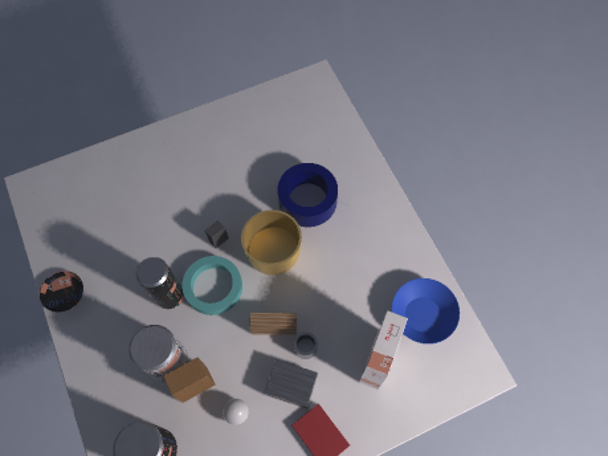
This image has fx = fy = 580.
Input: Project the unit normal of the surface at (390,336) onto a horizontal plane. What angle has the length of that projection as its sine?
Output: Approximately 0 degrees.
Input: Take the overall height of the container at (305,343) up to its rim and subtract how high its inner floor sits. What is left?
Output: Approximately 2.8 cm.
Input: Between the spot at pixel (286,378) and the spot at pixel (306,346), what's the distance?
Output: Approximately 7.3 cm.
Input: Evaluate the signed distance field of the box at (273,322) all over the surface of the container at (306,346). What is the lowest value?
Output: Approximately 0.9 cm.
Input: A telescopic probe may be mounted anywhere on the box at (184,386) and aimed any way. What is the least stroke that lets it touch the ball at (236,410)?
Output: Approximately 4.0 cm.
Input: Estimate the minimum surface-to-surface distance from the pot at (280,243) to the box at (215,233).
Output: Approximately 3.6 cm.
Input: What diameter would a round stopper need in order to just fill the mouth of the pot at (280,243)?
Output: Approximately 10.0 cm.
